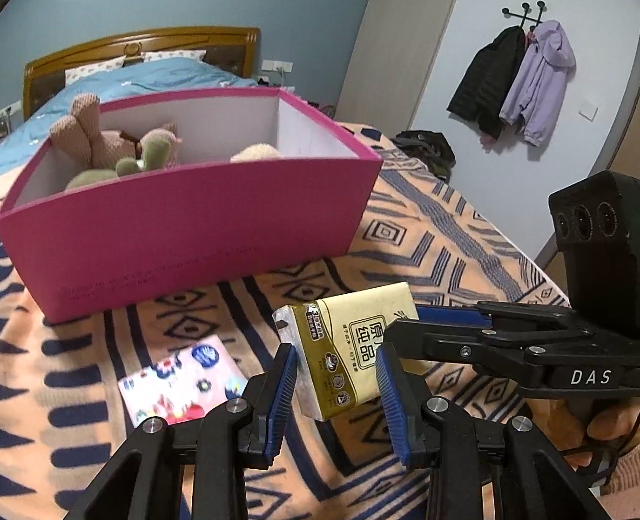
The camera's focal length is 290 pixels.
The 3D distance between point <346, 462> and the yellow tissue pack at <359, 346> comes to 3.5 in.
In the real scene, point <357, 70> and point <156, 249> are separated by 96.0 in, point to point.
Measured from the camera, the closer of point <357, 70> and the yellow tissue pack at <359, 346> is the yellow tissue pack at <359, 346>.
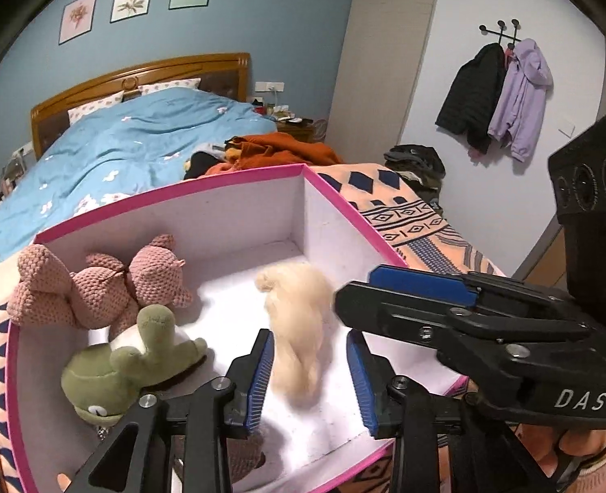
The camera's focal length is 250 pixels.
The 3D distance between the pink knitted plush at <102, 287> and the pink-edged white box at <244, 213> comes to 6.3 in.
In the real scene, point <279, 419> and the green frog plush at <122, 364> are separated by 4.9 in, point to point.
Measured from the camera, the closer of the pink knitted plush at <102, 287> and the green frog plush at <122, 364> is the green frog plush.
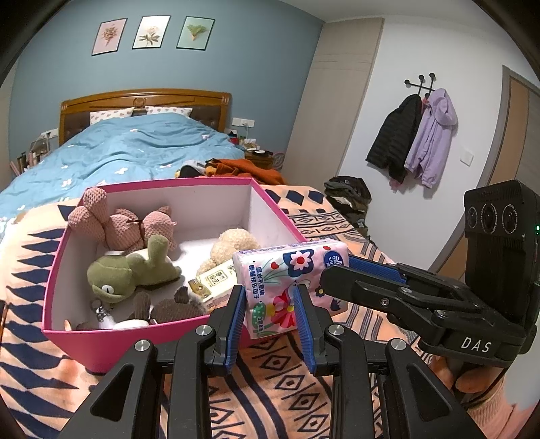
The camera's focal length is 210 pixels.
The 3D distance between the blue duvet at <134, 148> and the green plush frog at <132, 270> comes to 44.5 in.
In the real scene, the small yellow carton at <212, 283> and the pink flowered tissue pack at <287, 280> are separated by 5.8 in, point to point.
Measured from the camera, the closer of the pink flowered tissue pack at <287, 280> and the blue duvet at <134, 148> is the pink flowered tissue pack.
